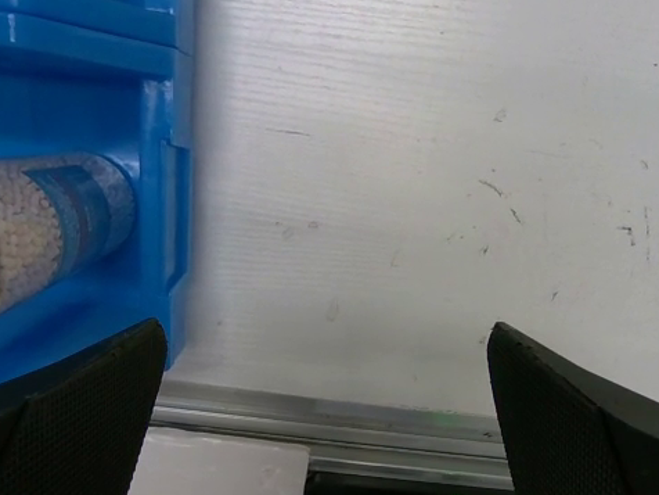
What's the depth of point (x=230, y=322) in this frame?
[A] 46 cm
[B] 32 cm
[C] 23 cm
[B]
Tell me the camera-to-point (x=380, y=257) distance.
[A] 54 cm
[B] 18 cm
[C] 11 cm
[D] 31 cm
[D]
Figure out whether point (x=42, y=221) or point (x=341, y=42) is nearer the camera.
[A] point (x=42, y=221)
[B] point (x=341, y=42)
[A]
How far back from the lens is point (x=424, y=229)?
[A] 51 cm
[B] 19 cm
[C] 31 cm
[C]
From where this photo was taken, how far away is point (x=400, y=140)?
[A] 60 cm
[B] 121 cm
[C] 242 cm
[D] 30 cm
[D]
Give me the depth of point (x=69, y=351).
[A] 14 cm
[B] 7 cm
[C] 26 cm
[C]
